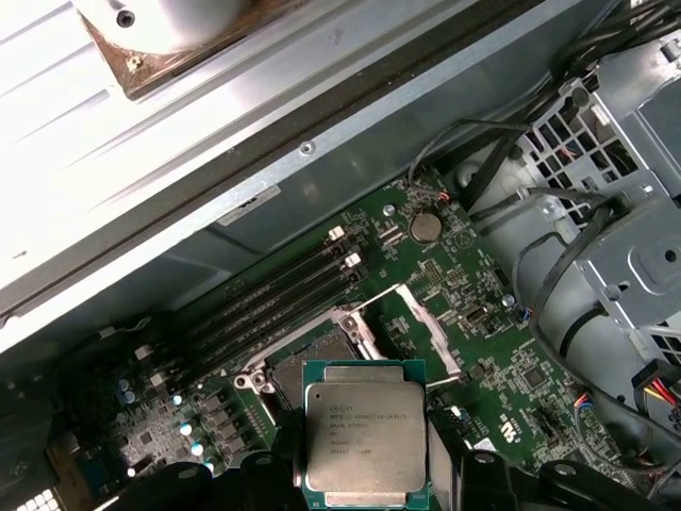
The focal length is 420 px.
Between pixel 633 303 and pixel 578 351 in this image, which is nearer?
pixel 633 303

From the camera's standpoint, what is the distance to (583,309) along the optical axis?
11.39 inches

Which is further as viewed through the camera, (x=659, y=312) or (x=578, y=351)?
(x=578, y=351)

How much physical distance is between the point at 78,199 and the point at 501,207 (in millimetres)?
312

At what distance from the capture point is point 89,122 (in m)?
0.315

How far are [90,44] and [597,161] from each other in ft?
1.200

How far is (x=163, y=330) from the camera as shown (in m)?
0.287

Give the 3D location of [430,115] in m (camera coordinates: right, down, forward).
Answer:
(0.045, -0.073, 0.209)

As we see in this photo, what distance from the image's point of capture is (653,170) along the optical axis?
20.8 cm

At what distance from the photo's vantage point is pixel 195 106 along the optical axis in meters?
0.315

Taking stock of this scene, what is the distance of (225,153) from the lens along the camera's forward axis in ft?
0.472

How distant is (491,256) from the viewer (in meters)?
0.287

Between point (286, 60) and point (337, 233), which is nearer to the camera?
point (337, 233)

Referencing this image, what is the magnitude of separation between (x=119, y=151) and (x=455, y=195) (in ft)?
0.820

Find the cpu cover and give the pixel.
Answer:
(435, 339)

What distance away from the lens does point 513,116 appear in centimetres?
28.5

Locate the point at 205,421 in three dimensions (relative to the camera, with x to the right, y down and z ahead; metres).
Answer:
(-0.090, 0.107, 0.281)

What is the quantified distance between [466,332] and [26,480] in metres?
0.273
